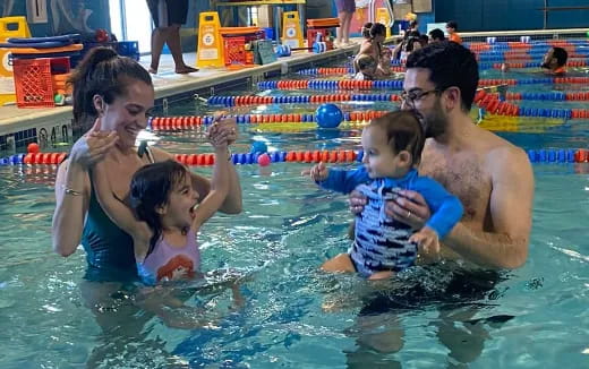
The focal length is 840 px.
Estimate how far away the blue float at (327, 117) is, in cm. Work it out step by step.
Opposite edges: (315, 115), (343, 115)
Real size ≈ 28.9 cm
Size in the image = 343 - 315 = 28 px
Distance from the camera = focal length * real size / size in the image = 840 * 28.9 / 28 = 867.0 cm
